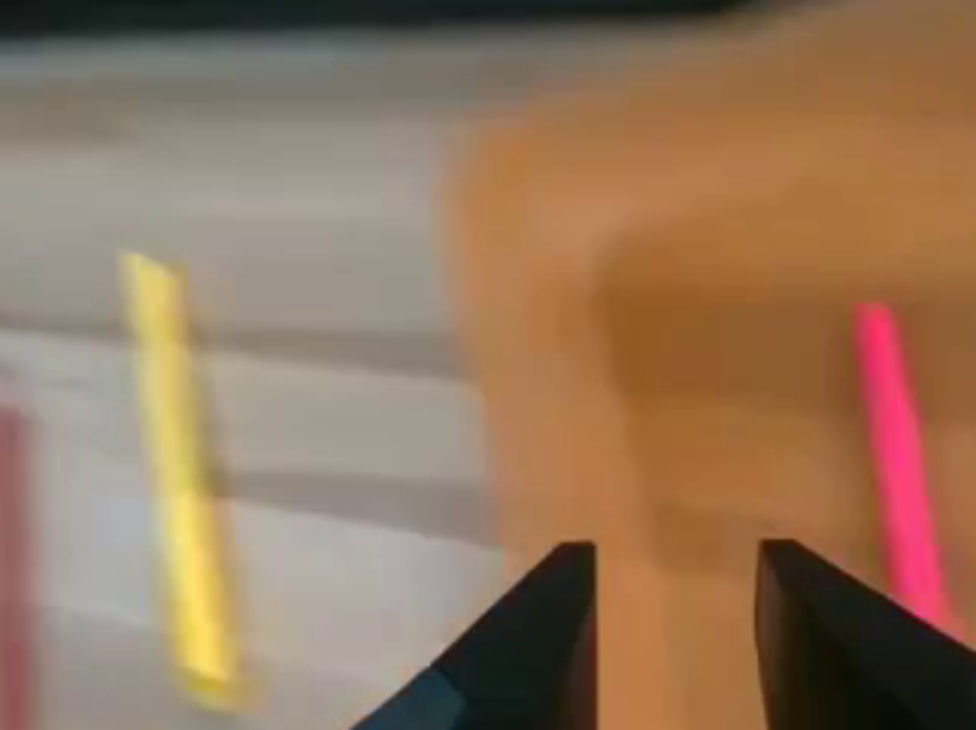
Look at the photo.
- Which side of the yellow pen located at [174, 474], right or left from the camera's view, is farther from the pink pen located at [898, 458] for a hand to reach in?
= left
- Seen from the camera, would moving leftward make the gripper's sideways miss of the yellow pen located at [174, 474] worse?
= no
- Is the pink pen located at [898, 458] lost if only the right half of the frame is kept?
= no
